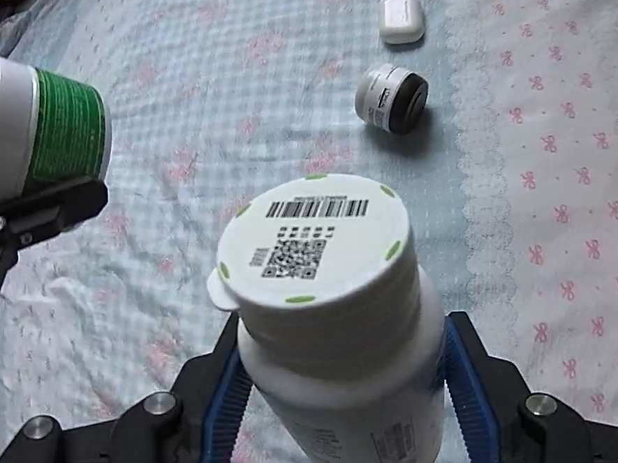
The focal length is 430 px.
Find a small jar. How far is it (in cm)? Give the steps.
Location: (392, 100)
Edge pixels: (380, 130), (401, 67)
Size in pixels = √((401 - 380)² + (130 - 67)²) = 66 px
Actual size ≈ 5.6 cm
Distance = focal length × actual size / size in pixels = 430 × 5.6 / 66 = 36.5 cm
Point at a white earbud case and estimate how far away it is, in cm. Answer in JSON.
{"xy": [401, 17], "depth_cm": 38.6}
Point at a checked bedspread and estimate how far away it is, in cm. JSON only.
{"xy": [207, 51], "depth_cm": 46.4}
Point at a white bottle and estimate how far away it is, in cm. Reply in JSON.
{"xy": [347, 365], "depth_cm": 7.8}
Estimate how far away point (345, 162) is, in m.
0.378
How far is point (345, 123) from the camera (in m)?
0.389
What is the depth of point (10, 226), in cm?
11.7
